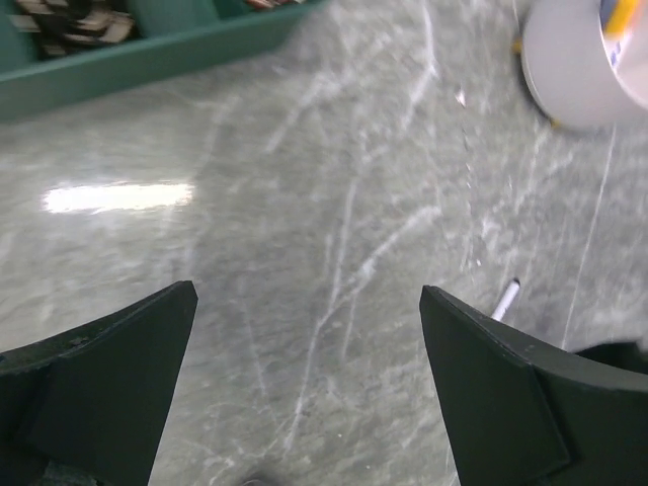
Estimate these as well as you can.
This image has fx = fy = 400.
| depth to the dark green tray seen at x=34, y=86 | 0.212 meters |
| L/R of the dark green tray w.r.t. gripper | left |
